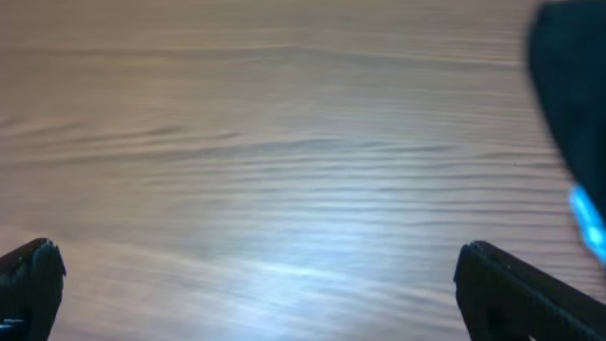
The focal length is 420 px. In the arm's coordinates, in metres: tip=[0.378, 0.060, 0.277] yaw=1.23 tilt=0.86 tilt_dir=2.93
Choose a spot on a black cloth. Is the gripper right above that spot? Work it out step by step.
Black cloth: at (596, 33)
Spot straight below the gripper: (307, 289)
Offset right in the image ≈ 0.277 m
Offset up in the image ≈ 0.221 m
Image right, in the arm's axes = (cos(yaw), sin(yaw)) = (cos(1.23), sin(1.23)) = (0.334, 0.942)
Image up, in the arm's axes = (-sin(yaw), cos(yaw)) = (-0.942, 0.334)
Move = offset right × image right + offset up × image up = 0.277 × (0.334, 0.942) + 0.221 × (-0.942, 0.334) = (-0.116, 0.335) m
Target = tip + move = (0.378, 0.060) + (-0.116, 0.335) = (0.262, 0.395) m
Distance to move = √((-0.116)² + 0.335²) = 0.355 m
Lined up (within 0.02 m)? 0.355 ≥ 0.02, so no
